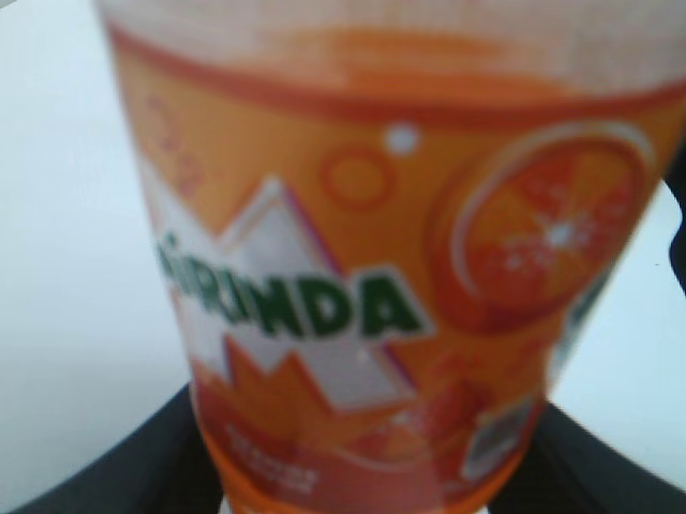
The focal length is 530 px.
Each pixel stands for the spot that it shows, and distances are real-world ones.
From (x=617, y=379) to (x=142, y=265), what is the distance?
0.22 m

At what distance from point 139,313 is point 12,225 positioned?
9.7 cm

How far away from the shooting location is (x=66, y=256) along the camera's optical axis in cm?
26.0

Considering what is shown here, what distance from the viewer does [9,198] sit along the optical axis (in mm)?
289

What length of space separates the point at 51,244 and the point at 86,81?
14.8 centimetres

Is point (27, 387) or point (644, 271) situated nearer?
point (27, 387)

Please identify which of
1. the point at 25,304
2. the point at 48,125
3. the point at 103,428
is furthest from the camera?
the point at 48,125

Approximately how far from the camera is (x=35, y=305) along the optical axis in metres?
0.24

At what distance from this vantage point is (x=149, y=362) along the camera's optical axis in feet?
0.71

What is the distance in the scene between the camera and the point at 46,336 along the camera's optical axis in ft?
0.74

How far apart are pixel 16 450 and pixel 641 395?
238mm

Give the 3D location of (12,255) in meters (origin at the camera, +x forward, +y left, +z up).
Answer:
(0.259, 0.161, -0.008)

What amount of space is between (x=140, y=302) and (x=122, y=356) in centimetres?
2.9

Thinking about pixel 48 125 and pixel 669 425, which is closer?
pixel 669 425

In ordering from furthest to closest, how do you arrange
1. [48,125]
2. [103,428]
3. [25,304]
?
[48,125] > [25,304] > [103,428]

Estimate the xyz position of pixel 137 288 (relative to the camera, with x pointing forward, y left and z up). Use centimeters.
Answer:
(24.7, 9.6, -2.3)

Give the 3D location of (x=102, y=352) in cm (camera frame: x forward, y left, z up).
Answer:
(22.0, 10.0, -4.7)

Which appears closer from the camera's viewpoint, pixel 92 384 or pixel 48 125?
pixel 92 384

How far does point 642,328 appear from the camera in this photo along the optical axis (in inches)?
9.45

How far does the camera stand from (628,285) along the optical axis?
257 mm

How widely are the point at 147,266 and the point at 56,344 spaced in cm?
5.3

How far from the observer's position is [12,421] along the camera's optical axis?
0.644 feet

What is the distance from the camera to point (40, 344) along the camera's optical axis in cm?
22.2
